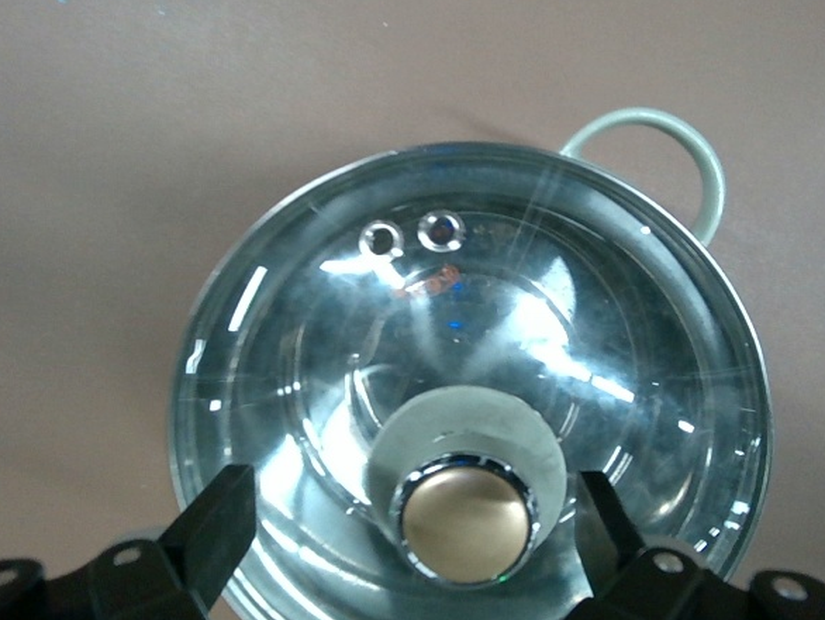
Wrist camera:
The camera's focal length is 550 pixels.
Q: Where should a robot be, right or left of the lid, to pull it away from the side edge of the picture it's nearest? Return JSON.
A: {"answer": "left"}
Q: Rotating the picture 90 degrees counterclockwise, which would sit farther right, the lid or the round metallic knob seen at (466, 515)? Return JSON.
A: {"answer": "the round metallic knob"}
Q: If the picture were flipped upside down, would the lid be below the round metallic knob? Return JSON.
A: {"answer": "yes"}
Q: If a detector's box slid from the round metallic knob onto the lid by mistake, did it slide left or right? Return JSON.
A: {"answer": "right"}
